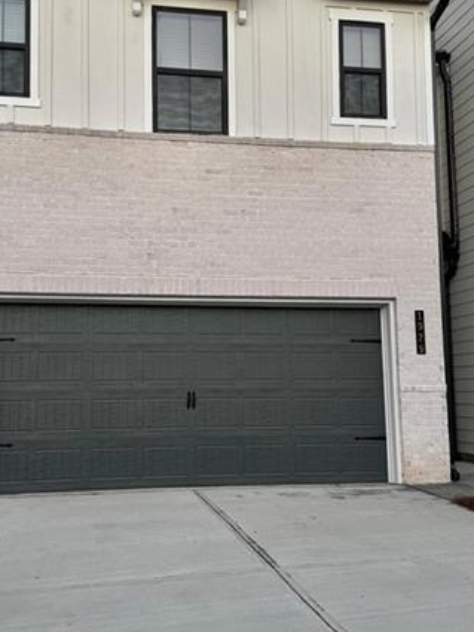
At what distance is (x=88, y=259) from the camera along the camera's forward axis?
907 cm

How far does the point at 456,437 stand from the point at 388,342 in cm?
276

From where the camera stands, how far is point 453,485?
951cm

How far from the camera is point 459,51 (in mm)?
11701

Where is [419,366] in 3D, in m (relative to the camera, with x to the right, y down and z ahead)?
(2.28, 0.62, 9.81)

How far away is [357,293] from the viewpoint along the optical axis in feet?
32.0

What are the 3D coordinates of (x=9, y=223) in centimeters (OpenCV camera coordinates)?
(-266, -108, 891)

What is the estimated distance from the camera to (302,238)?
9.69 metres

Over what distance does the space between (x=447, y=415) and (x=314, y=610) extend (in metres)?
5.52

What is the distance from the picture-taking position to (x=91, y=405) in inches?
358

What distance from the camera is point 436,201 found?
395 inches

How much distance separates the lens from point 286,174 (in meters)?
9.69

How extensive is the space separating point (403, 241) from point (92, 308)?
4.00m

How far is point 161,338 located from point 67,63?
3544 mm

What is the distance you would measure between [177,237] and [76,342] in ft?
5.74

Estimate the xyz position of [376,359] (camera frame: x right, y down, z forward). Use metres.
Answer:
(1.77, 0.54, 9.94)

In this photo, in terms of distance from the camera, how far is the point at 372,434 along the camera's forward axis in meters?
9.83

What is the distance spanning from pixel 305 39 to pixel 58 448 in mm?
5980
